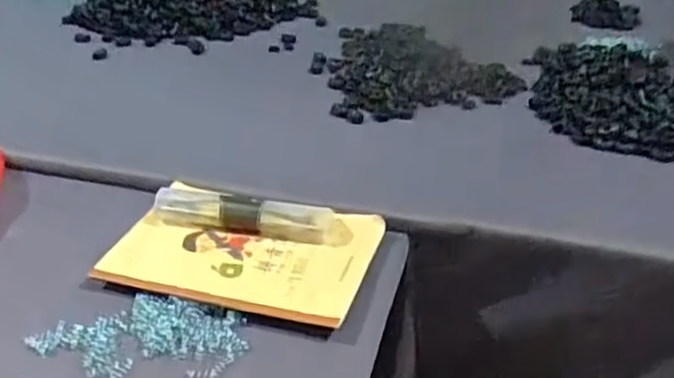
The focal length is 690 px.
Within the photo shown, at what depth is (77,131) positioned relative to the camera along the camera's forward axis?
1.285 metres

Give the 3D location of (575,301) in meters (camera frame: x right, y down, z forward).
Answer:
(0.221, 0.104, 0.638)

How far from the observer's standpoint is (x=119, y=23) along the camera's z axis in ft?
3.356

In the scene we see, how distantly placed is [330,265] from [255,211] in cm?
8.4

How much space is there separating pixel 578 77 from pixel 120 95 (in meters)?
0.749

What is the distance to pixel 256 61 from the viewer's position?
3.402ft

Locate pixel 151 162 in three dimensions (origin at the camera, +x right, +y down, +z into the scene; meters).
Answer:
(-0.355, -0.051, 1.319)

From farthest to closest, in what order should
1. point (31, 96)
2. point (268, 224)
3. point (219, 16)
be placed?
1. point (31, 96)
2. point (219, 16)
3. point (268, 224)

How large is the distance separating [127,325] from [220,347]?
75 millimetres

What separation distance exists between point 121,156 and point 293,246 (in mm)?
830

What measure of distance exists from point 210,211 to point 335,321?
16.9cm

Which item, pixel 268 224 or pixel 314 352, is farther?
pixel 268 224

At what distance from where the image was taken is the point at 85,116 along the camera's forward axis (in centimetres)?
125.1

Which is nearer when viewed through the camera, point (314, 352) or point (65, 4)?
point (314, 352)

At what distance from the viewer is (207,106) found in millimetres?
1161

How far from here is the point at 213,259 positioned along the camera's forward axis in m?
0.574

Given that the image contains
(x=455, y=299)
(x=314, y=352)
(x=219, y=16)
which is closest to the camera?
(x=314, y=352)

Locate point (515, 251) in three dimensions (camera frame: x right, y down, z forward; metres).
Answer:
(0.162, 0.057, 0.624)

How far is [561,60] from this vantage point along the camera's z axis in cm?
90.9

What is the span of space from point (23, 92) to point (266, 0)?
48.7 cm

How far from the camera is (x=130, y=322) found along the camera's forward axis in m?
0.522

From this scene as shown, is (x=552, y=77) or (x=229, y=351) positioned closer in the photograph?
(x=229, y=351)

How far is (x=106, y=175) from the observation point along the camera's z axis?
2.287 ft
